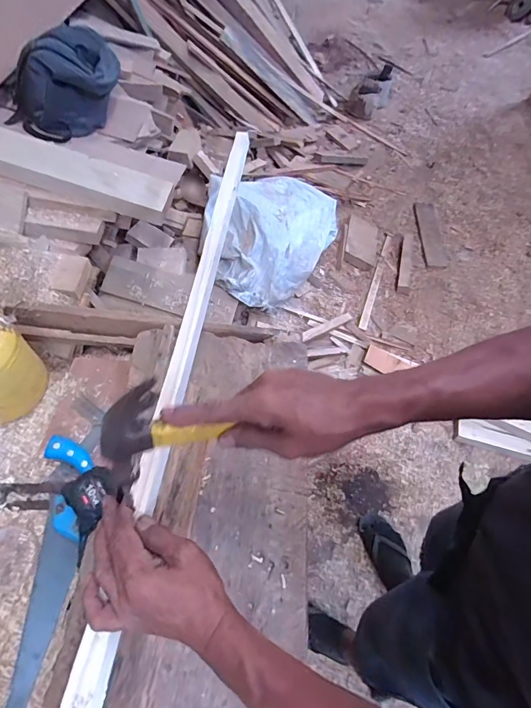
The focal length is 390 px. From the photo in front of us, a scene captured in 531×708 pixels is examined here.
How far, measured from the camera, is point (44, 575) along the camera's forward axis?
621mm

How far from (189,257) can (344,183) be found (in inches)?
40.51

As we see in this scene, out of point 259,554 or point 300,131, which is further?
point 300,131

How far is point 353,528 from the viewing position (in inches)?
51.51

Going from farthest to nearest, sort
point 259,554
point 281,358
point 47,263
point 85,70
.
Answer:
1. point 85,70
2. point 47,263
3. point 281,358
4. point 259,554

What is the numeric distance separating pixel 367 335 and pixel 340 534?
726mm

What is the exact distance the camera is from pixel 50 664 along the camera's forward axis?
57.6 cm

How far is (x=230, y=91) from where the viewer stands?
5.567 feet

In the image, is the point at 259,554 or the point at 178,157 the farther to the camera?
the point at 178,157

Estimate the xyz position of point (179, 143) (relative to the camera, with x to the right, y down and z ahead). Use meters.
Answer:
(-0.339, -0.830, 1.461)

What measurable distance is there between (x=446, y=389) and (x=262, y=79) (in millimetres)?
1996

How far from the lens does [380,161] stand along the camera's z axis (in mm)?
2058

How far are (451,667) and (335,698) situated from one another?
0.874 feet

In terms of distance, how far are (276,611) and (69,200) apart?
1.00 m

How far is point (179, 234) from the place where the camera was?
1407mm

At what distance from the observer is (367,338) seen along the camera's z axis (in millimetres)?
1554

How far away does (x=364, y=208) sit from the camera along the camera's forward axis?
76.21 inches

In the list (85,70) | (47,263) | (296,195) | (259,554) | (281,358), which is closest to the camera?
(259,554)

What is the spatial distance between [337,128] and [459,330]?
1293 mm

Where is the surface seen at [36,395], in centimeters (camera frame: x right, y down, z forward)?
(-42.5, 7.6, 71.1)

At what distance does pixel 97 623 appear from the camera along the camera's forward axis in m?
0.38

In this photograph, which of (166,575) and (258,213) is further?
(258,213)

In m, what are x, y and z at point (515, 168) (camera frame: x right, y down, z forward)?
(1.338, -0.999, 2.064)
